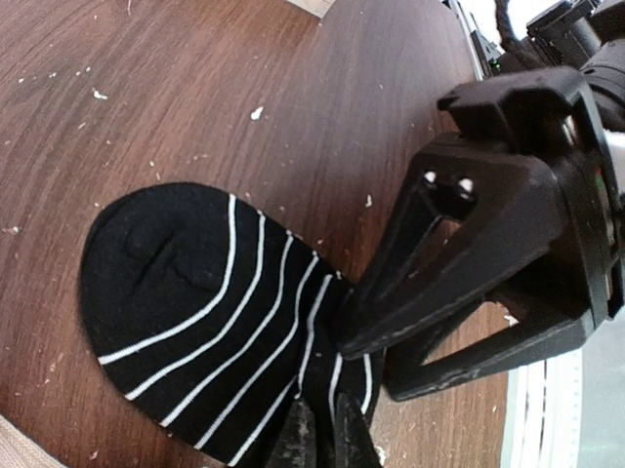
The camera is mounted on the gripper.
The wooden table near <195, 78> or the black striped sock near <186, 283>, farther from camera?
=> The wooden table
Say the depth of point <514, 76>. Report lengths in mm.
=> 82 mm
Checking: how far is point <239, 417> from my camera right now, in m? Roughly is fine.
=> 0.09 m
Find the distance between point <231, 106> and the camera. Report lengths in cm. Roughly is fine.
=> 13 cm
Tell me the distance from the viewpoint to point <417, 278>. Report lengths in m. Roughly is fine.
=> 0.09 m
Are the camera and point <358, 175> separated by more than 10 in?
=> No
